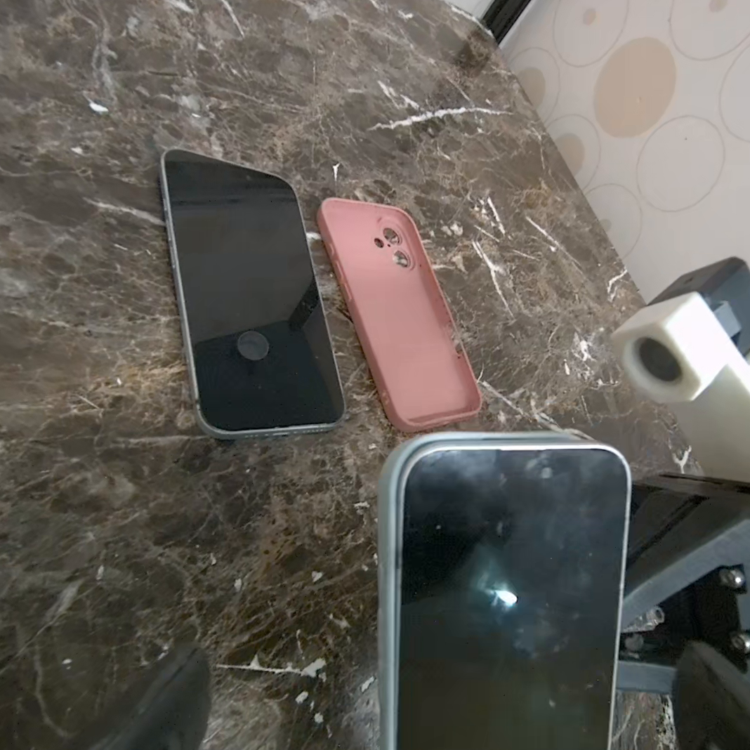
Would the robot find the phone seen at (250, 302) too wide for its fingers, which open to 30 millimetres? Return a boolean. True
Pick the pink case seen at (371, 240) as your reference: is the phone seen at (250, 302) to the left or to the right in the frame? left
